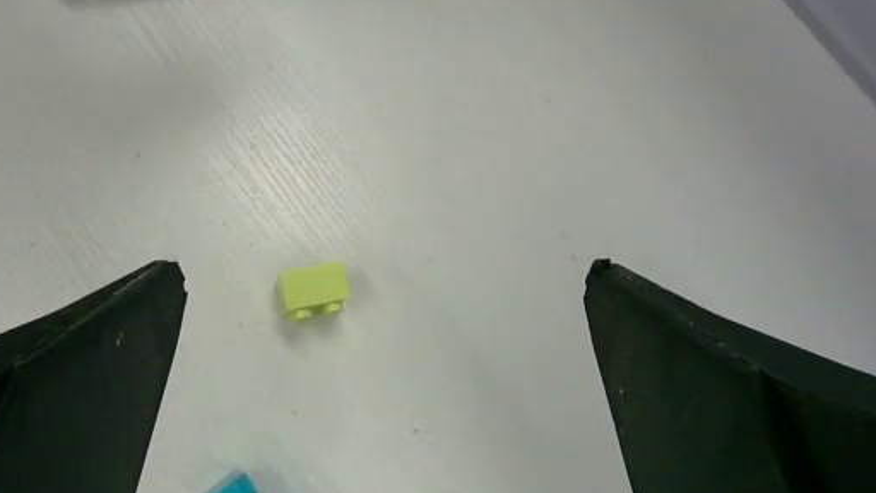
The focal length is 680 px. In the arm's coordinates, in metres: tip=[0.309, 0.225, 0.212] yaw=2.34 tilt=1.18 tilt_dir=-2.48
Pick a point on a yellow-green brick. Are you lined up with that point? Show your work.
Yellow-green brick: pixel (315, 288)
Where the gripper would land if lowered vertically: (286, 348)
Error right in the image ≈ 0.011 m
Error up in the image ≈ 0.026 m
Image right, in the arm's axes = (cos(yaw), sin(yaw)) = (cos(2.34), sin(2.34)) = (-0.696, 0.718)
Image up, in the arm's axes = (-sin(yaw), cos(yaw)) = (-0.718, -0.696)
Move = error right * image right + error up * image up = 0.011 * (-0.696, 0.718) + 0.026 * (-0.718, -0.696) = (-0.026, -0.010) m
New position = tip + move = (0.309, 0.225) + (-0.026, -0.010) = (0.283, 0.215) m
Length of the move = sqrt((-0.026)^2 + (-0.010)^2) = 0.028 m
Lined up (within 0.02 m)? 0.028 >= 0.02, so no
